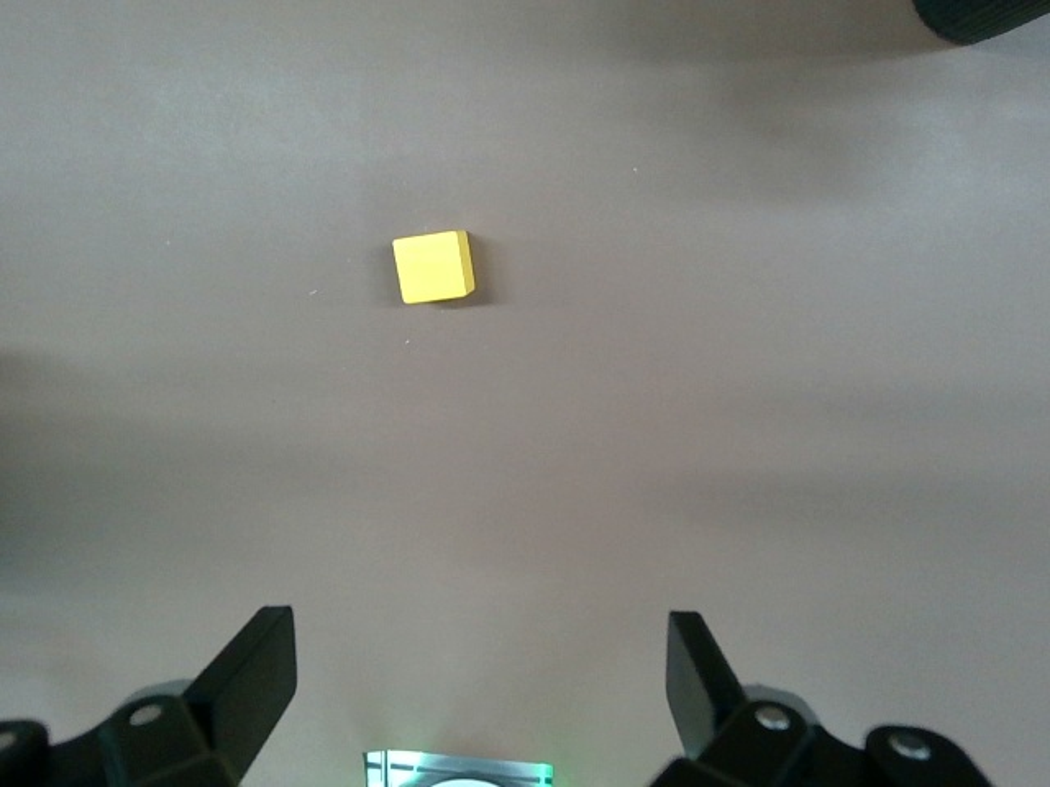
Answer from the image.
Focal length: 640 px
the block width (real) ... 5.8 centimeters
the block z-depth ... 47.5 centimeters
